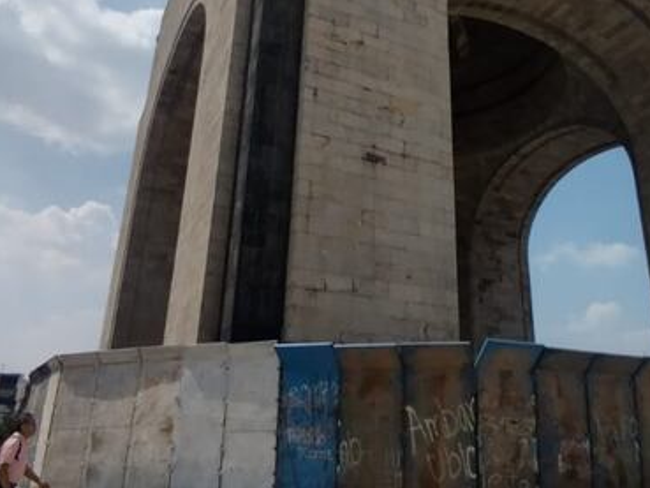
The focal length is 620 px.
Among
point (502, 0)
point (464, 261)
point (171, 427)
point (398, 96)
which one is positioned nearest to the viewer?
point (171, 427)

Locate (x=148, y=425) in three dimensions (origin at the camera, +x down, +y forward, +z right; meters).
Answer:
(2.92, 10.73, -2.82)

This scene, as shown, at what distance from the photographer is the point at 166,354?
10.8m

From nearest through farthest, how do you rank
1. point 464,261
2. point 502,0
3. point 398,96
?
1. point 398,96
2. point 502,0
3. point 464,261

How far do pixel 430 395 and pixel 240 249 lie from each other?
4.34 metres

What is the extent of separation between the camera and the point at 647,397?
9301 mm

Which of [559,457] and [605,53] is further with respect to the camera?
[605,53]

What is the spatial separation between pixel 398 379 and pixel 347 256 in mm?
3196

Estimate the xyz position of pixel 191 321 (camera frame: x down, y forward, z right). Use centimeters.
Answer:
(135, 1165, -236)

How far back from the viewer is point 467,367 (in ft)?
27.0

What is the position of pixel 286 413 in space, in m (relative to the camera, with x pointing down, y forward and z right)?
(2.39, 9.17, -0.50)

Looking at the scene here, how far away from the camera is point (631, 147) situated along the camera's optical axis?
64.6 feet

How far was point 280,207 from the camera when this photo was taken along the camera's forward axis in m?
11.3

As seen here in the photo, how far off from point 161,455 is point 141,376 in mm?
1432

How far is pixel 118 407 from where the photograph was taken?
11292 mm

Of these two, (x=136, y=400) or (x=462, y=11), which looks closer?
(x=136, y=400)

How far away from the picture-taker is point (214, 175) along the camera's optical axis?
39.8 ft

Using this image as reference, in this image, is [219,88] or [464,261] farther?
[464,261]

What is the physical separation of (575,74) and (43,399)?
66.7 ft

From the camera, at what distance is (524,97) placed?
82.0 feet

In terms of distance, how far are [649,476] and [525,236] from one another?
18.8m

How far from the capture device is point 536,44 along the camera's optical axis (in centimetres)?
2394

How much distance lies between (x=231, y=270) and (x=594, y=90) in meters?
17.2
